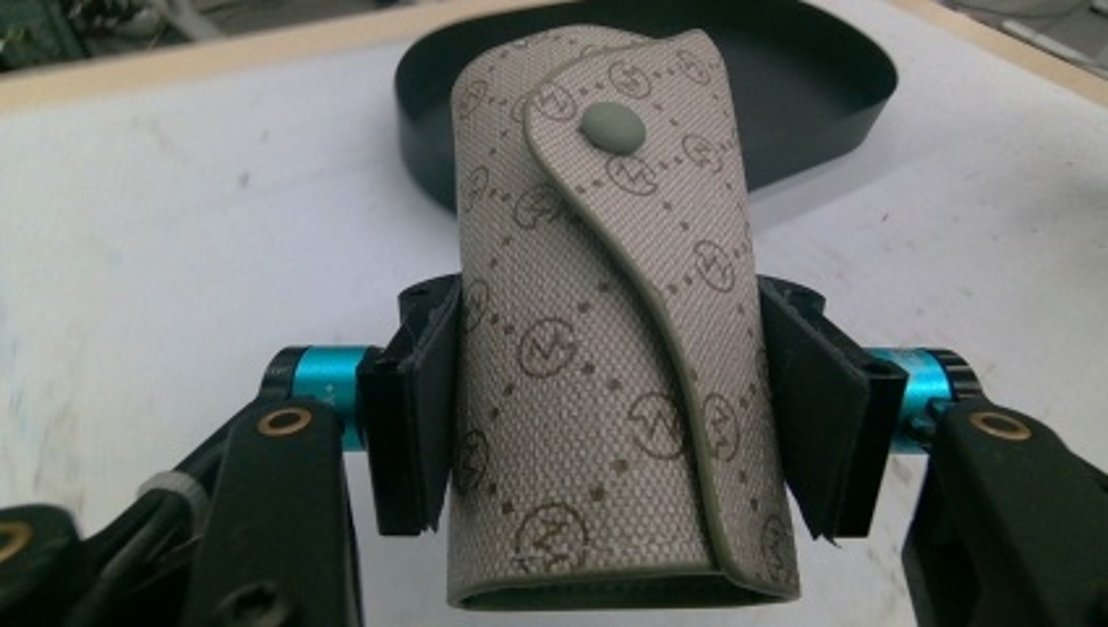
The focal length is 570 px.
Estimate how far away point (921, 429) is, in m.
0.079
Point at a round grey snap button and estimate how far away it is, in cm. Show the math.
Location: (612, 126)
Edge pixels: (581, 128), (644, 128)
Size in pixels = 644 - 581 = 63 px
Real size ≈ 1.1 cm
Distance = focal length * real size / size in pixels = 570 * 1.1 / 63 = 10.0 cm
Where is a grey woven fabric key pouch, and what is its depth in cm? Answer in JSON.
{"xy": [620, 505], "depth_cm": 7.4}
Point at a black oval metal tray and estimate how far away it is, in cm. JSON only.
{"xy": [808, 71], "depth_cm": 37.3}
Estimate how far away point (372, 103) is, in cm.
29.2
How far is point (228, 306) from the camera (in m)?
0.201
